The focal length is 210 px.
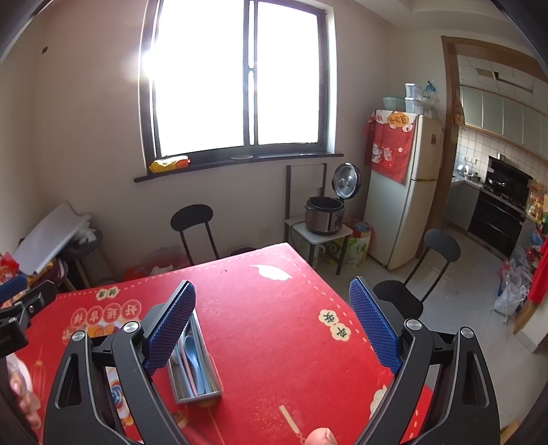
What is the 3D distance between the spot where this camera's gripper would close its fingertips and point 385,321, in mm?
75

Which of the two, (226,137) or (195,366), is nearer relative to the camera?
(195,366)

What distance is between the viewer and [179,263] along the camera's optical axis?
52.52 inches

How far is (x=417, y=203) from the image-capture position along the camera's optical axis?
4.635 ft

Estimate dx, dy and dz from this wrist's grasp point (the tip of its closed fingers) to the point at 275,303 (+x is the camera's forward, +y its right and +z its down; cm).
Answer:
(43.6, 1.4, 17.3)

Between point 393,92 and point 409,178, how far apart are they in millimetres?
1039

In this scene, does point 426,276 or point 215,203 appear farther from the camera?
point 426,276

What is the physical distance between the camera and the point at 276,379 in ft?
1.195

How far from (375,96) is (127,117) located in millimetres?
1997

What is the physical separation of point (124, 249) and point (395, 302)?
168.5 cm

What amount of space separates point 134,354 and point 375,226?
1994 millimetres

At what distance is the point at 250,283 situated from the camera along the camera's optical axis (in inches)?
25.04

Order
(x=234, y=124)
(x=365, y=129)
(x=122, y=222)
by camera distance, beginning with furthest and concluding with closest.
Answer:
(x=365, y=129)
(x=234, y=124)
(x=122, y=222)

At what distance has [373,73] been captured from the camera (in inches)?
54.77

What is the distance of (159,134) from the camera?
1142 mm

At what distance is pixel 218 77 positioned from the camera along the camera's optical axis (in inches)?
44.52

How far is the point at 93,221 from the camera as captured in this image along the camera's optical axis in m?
1.034

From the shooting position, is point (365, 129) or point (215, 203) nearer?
point (215, 203)

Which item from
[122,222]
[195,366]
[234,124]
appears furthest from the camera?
[234,124]

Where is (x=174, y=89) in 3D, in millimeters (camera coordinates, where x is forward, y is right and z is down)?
(1047, -618, -887)

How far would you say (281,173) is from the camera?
150.9 centimetres

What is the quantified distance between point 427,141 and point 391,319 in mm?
1702

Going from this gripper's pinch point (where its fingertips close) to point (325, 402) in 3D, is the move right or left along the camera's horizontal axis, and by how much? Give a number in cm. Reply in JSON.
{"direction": "right", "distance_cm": 11.1}

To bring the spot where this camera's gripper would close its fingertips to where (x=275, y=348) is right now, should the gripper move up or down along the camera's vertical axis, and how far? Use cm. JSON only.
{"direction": "down", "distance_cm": 24.5}

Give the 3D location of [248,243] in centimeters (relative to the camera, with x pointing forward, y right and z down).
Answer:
(165.9, -17.1, 12.7)

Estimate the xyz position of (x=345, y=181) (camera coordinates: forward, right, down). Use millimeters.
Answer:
(1504, 570, -346)

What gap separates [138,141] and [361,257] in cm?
196.0
